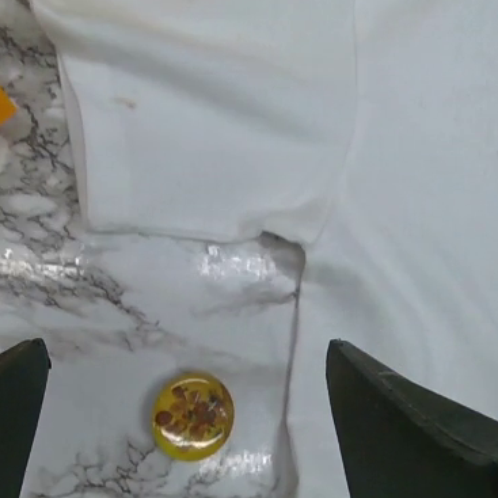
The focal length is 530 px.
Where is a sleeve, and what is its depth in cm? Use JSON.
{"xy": [208, 80], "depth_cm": 27.2}
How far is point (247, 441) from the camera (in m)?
0.28
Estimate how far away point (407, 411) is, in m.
0.09
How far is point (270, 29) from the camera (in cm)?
28.2
